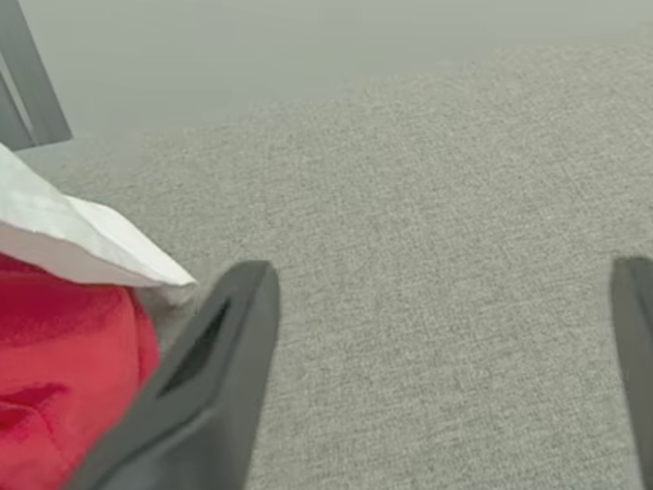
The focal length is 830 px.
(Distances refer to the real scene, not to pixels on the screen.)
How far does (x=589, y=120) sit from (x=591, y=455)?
19.2cm

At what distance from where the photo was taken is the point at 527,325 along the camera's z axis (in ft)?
0.878

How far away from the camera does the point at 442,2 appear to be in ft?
2.442

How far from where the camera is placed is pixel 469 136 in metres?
0.378

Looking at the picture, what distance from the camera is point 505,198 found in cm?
32.8

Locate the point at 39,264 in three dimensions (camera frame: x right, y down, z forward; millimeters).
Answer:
(-81, 6, 247)

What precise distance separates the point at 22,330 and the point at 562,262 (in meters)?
0.175

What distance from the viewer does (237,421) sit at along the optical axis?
0.091 meters

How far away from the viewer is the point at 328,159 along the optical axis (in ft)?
1.253

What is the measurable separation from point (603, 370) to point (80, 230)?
16.0 cm

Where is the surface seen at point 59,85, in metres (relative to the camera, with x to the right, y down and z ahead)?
(-0.232, -0.140, 0.756)

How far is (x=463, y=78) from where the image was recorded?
444 mm

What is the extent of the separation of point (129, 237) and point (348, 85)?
211 mm

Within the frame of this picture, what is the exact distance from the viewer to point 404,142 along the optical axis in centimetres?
38.5

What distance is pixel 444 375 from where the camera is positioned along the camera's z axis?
25.7cm

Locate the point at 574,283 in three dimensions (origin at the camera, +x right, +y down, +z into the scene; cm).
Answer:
(8.6, 1.3, 28.0)
